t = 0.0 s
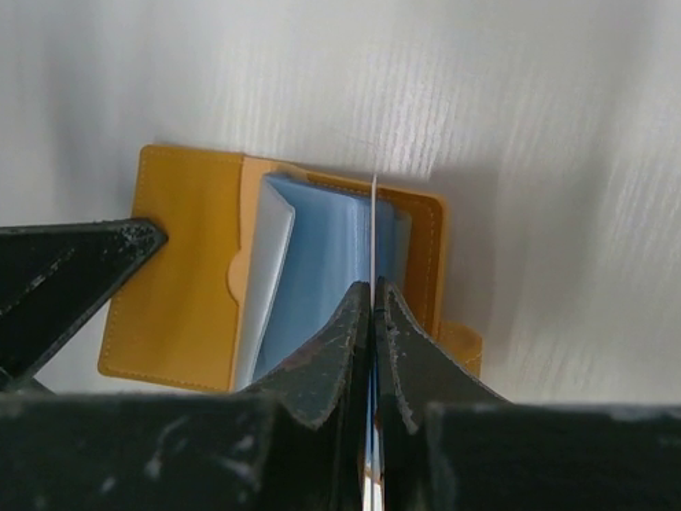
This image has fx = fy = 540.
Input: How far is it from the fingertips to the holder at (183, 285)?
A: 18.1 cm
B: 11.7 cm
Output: B
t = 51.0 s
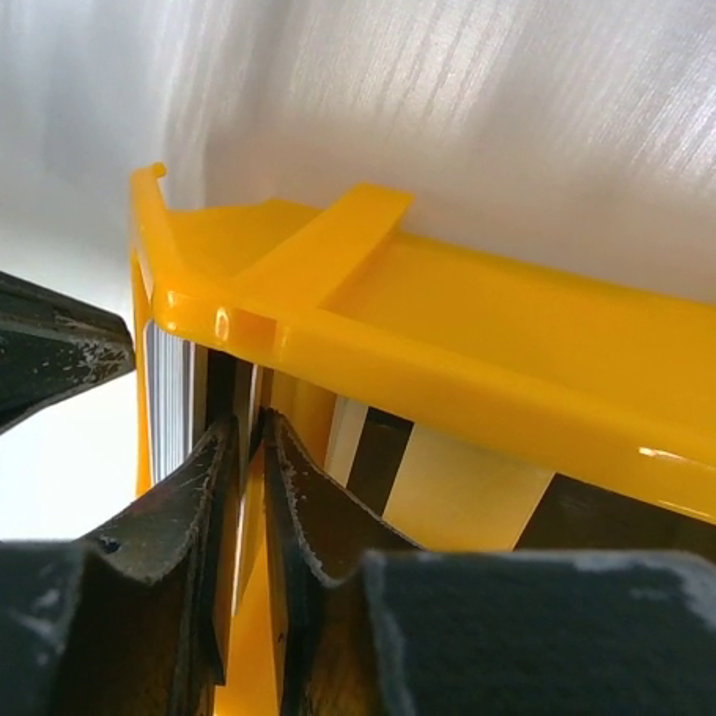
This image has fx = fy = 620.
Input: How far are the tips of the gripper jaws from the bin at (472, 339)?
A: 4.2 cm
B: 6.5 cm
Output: B
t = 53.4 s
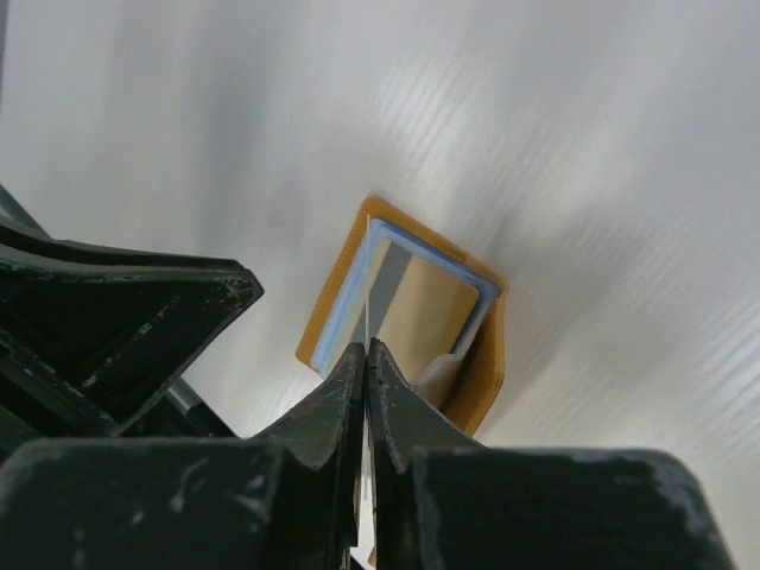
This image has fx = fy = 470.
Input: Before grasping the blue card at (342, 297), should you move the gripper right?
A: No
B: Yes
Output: A
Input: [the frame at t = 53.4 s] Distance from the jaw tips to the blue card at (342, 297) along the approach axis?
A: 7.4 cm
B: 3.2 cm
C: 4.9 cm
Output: A
